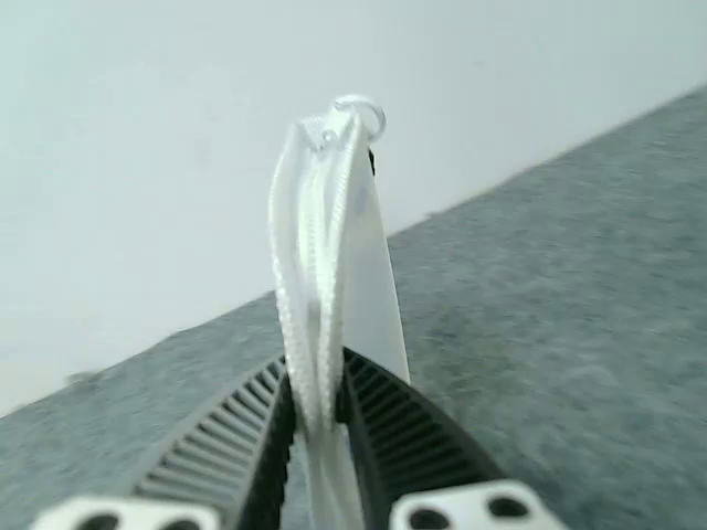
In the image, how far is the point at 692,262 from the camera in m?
0.316

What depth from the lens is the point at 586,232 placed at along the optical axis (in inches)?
15.05

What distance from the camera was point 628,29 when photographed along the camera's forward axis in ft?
1.597

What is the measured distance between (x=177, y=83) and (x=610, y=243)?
0.365 meters

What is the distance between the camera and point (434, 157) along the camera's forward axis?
51.1 cm

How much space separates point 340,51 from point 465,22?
0.116 meters

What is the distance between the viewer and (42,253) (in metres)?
0.459

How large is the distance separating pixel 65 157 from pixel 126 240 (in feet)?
0.292

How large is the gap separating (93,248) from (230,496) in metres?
0.457

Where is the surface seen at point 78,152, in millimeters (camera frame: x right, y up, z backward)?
(-233, 99, -426)

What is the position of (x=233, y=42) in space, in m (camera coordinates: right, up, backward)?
(-0.098, 0.187, -0.413)

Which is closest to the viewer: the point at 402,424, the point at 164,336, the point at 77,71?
the point at 402,424

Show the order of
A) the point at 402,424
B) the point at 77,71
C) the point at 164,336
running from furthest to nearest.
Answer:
the point at 164,336, the point at 77,71, the point at 402,424

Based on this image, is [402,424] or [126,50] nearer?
[402,424]

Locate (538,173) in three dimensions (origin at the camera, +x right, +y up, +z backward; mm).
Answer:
(179, 91, -479)

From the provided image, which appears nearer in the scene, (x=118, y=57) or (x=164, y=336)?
(x=118, y=57)

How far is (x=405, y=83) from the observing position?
0.464 m

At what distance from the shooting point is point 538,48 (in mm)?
476

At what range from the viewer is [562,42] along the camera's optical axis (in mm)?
478

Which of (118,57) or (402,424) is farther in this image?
(118,57)

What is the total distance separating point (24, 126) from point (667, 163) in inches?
20.50

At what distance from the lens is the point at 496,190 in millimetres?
488
